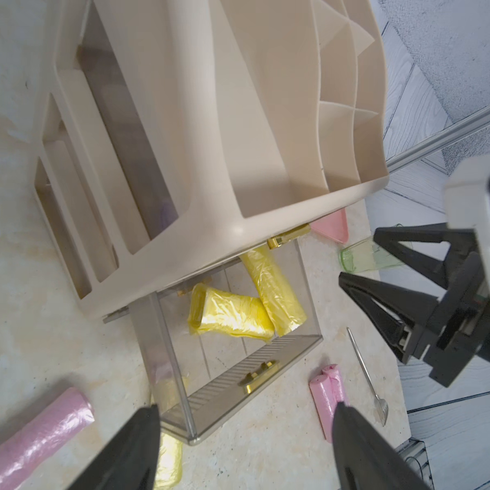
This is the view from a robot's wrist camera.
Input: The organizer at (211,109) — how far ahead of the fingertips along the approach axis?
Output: 1.7 in
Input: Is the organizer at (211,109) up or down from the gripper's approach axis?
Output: up
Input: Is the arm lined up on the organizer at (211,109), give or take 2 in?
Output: no
